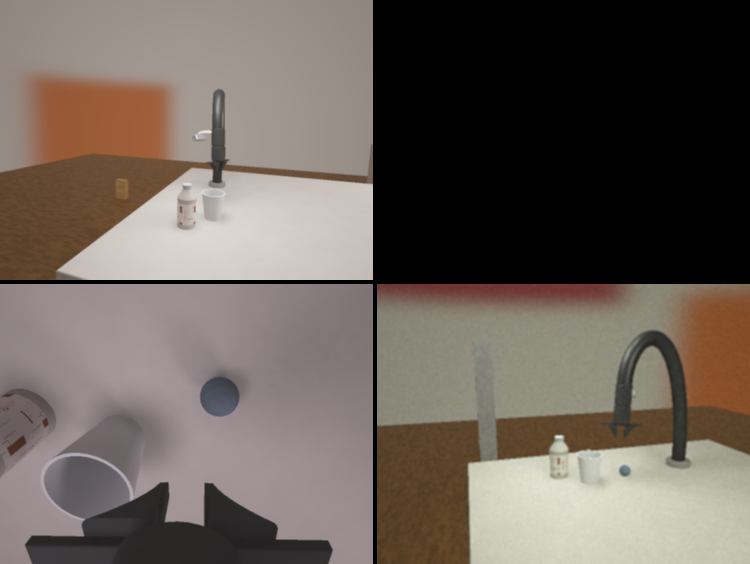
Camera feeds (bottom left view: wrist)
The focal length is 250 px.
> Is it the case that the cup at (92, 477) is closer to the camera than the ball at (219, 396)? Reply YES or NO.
NO
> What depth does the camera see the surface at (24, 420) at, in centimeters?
26.5
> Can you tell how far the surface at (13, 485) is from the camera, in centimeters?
37.1
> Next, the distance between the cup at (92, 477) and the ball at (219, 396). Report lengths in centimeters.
16.5
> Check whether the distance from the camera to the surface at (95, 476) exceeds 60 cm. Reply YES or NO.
NO
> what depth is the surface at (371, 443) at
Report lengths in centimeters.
28.2
